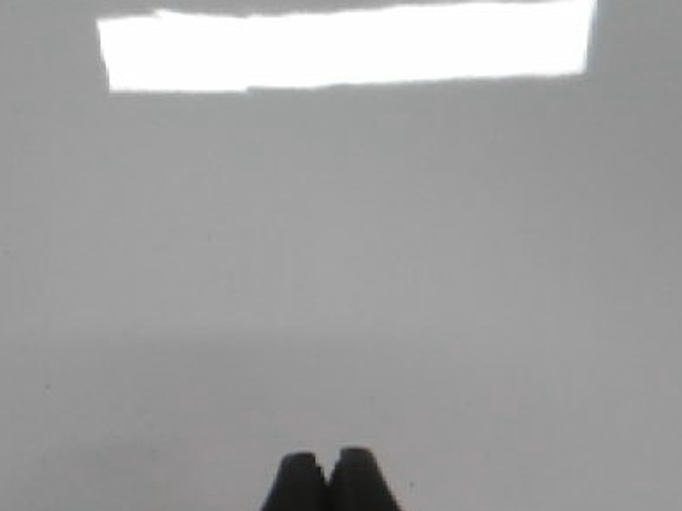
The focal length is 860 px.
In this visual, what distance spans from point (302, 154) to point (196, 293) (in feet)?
0.131

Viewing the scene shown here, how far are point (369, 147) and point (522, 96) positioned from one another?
3.8cm

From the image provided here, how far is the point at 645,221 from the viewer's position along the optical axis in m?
0.197

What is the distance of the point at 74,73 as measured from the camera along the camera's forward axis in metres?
0.201

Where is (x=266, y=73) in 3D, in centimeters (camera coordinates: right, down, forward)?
(-1.7, -4.2, 20.2)

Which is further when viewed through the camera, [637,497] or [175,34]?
[175,34]

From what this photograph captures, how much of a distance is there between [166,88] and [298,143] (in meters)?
0.033

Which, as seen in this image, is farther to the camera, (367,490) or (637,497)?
(637,497)

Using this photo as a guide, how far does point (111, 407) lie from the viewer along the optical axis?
18.3 centimetres

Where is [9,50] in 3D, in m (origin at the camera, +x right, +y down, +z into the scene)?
(-0.077, -0.047, 0.201)

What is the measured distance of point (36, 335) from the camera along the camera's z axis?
0.186 m

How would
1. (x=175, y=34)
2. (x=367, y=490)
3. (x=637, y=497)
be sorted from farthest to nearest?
(x=175, y=34)
(x=637, y=497)
(x=367, y=490)

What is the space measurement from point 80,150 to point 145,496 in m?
0.078

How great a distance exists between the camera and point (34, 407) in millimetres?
183

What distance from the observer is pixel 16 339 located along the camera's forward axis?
0.186m

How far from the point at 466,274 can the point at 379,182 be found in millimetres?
29

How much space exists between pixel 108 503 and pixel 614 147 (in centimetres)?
13.7

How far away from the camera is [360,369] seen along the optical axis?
0.612 feet

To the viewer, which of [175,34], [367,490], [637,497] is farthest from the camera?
[175,34]

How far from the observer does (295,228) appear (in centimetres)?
19.3

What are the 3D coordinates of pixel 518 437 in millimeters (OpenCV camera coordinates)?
(38, 39, 184)

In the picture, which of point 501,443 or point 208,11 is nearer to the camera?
point 501,443

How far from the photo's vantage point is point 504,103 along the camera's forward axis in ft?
0.664
